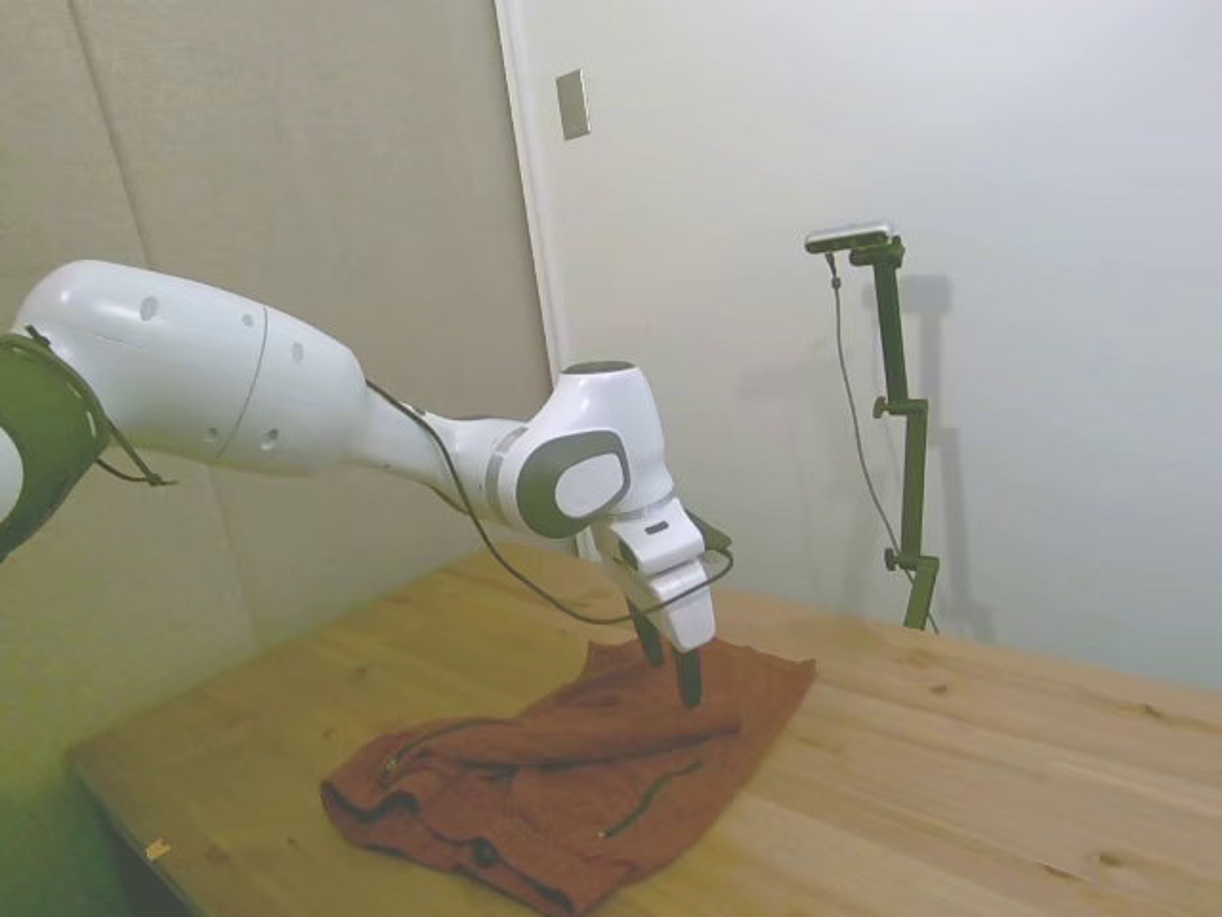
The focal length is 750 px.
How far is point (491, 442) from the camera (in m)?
0.649
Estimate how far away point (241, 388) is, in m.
0.440
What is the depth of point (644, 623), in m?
0.805
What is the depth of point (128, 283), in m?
0.417
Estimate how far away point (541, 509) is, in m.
0.599
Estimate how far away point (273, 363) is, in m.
0.449
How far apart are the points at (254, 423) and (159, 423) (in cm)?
4.9
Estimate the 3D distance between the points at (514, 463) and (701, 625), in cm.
22.0
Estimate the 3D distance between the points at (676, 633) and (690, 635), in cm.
1.2
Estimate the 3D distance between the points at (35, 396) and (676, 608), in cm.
47.0
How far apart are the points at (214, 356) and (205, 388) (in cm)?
1.9
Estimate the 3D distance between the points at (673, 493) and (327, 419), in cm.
33.3
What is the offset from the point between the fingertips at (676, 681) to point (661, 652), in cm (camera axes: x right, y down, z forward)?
-1.4, -2.1, 3.3
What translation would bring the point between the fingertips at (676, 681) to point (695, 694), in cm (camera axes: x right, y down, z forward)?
1.4, -0.1, -4.9
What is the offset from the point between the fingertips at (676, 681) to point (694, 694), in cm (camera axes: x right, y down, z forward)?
1.2, -0.2, -5.0
